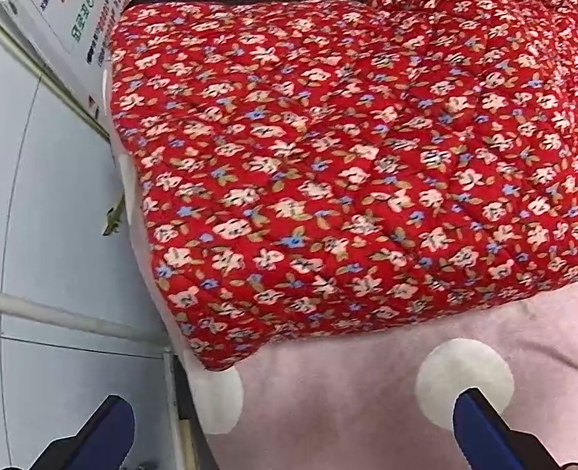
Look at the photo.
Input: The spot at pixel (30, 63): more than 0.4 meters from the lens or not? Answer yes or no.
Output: Yes
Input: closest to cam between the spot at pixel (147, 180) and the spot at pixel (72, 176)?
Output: The spot at pixel (147, 180)
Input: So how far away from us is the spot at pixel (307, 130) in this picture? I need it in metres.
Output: 0.229 meters
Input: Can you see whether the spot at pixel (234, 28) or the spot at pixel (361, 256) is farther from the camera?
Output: The spot at pixel (234, 28)
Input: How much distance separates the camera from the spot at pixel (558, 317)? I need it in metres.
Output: 0.263 meters
